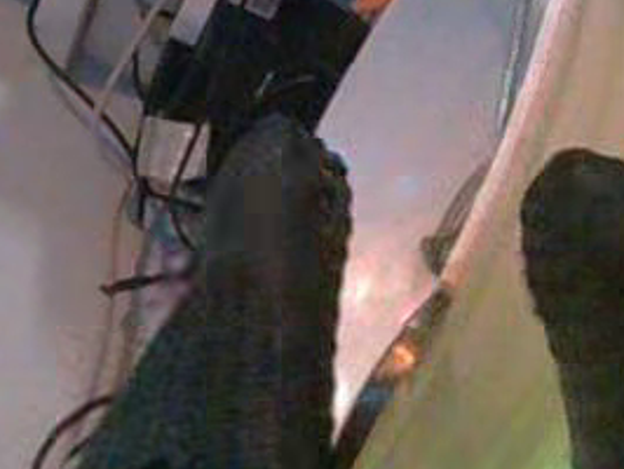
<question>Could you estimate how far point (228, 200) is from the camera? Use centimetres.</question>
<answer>9.3 centimeters</answer>
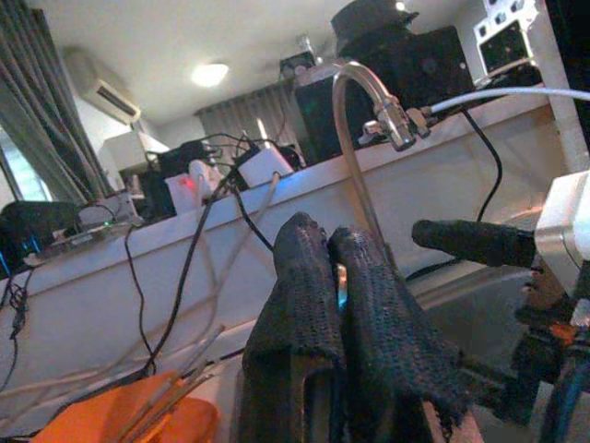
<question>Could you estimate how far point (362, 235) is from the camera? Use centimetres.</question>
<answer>8.7 centimeters</answer>
